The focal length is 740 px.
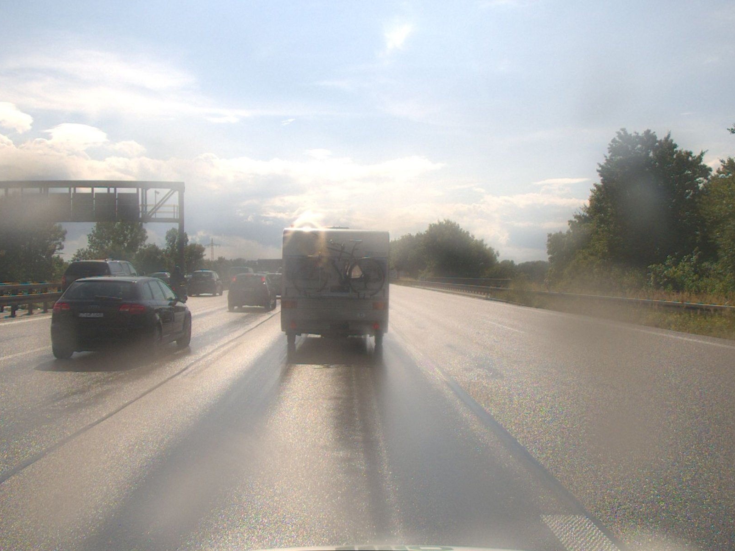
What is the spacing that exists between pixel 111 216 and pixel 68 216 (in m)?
3.26

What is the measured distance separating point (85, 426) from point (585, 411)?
5.31 metres

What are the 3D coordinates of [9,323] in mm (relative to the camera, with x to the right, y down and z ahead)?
(-10395, 1345, 21365)

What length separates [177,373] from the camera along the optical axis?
11.0 m

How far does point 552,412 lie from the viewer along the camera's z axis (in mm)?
8365

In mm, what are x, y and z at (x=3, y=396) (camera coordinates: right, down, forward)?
(-4305, 1369, 8706)

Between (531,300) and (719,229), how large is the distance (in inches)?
554

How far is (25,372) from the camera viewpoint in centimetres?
1085

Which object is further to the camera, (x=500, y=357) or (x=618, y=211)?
(x=618, y=211)

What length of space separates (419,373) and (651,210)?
2810cm

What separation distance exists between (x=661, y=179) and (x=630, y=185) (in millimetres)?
1497

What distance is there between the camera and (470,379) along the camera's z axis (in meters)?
10.8

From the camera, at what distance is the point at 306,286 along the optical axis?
1443 cm

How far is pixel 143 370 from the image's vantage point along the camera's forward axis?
11576 mm

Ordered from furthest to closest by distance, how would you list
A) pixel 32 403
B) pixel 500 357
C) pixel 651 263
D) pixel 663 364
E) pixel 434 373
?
1. pixel 651 263
2. pixel 500 357
3. pixel 663 364
4. pixel 434 373
5. pixel 32 403

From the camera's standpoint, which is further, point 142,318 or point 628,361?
point 628,361

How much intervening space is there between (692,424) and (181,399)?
5773mm

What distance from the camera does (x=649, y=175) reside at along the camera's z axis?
3906 centimetres

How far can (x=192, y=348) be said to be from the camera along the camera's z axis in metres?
14.9

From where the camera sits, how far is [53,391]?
9.26m

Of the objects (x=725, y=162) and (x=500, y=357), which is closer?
(x=500, y=357)

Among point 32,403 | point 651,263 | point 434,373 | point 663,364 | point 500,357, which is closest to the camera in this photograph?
point 32,403

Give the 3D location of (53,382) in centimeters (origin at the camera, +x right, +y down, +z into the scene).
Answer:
(-428, 139, 1003)
